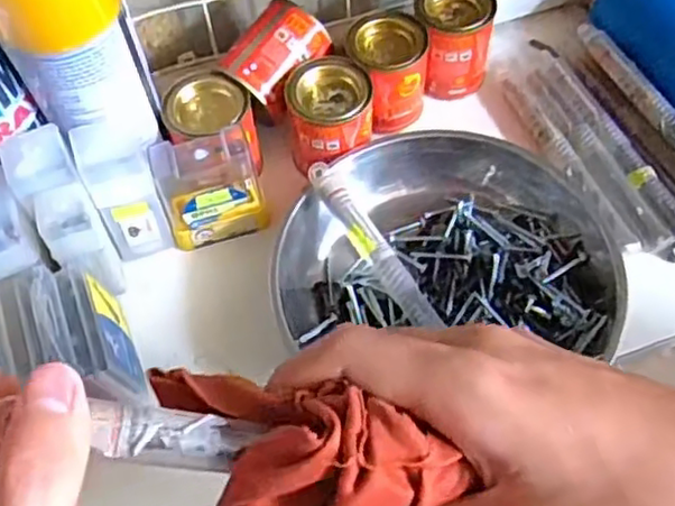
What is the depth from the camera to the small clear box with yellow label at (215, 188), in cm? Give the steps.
Opposite edges: (194, 139), (224, 240)
Real span across the line of sight ~ 6.6 cm
Span in the image = sqrt((224 - 194)**2 + (240 - 139)**2) = 105 px
Focal length ~ 730 px
Depth = focal length * real span / span in the image = 730 * 6.6 / 105 = 45.9 cm
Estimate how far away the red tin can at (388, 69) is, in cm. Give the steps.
Opposite edges: (386, 10), (385, 133)
Real span across the line of sight ~ 8.4 cm
Span in the image = sqrt((386 - 385)**2 + (133 - 10)**2) = 123 px
Depth = focal length * real span / span in the image = 730 * 8.4 / 123 = 49.9 cm
